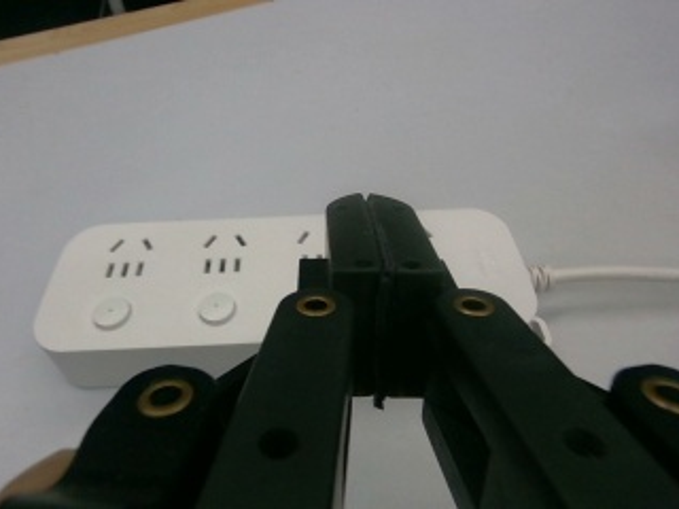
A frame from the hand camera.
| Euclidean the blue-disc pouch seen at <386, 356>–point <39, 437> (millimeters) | Not in the image |
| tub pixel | No tub visible |
| power strip pixel | <202, 291> |
